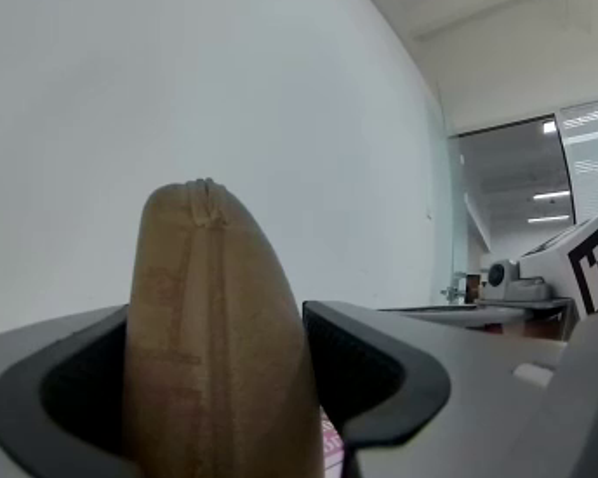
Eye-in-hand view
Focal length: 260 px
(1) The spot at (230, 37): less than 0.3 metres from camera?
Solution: No.
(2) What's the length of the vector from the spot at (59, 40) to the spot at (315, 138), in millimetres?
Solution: roughly 635 millimetres
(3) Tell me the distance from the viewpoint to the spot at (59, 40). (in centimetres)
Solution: Its depth is about 22 centimetres.
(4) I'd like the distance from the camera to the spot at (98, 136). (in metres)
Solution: Roughly 0.30 metres.
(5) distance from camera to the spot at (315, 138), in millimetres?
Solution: About 697 millimetres from the camera.
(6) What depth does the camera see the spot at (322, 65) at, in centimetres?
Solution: I'd say 73 centimetres.
